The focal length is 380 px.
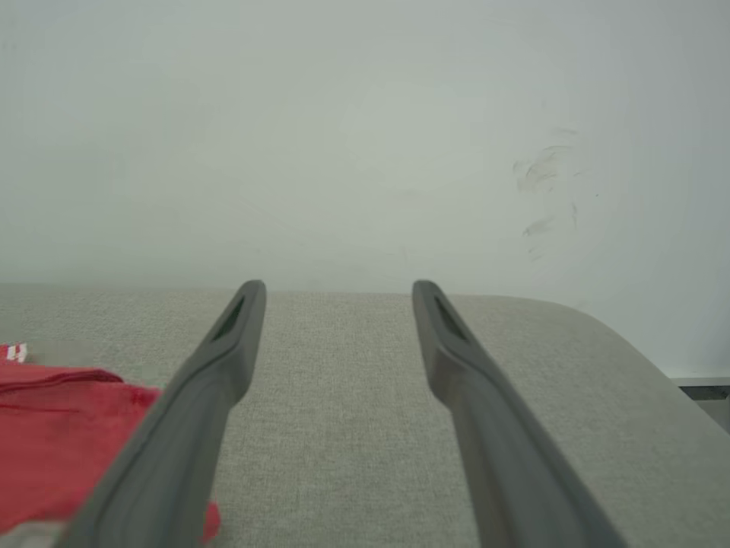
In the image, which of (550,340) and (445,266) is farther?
(445,266)

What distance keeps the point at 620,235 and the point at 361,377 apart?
56.5 centimetres

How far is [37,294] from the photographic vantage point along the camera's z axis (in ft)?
1.188

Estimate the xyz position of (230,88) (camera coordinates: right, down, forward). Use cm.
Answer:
(-18.0, -25.0, 48.0)

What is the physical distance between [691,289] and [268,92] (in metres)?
0.801

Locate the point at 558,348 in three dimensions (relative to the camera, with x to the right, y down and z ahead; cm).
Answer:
(18.2, 7.0, 36.2)

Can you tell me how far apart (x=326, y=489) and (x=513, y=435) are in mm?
174

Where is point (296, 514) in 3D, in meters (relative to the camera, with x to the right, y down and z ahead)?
(-0.036, 0.127, 0.192)

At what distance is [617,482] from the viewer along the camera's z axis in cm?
23.5

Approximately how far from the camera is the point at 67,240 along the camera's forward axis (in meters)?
0.549

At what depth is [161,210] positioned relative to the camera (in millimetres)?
542

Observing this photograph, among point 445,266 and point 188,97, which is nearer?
point 188,97

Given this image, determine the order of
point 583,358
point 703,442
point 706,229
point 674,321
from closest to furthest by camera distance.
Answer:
point 703,442 → point 583,358 → point 706,229 → point 674,321

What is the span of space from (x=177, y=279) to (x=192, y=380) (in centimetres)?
58.7

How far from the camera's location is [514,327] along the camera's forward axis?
386mm

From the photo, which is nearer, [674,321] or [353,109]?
[353,109]

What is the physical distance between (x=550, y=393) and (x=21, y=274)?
2.550 ft

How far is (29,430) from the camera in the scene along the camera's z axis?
221 millimetres

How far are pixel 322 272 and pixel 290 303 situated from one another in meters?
0.227

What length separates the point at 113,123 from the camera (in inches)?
19.02

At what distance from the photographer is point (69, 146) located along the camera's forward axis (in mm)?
489

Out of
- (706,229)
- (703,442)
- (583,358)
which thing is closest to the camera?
(703,442)

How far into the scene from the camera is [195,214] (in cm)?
55.0
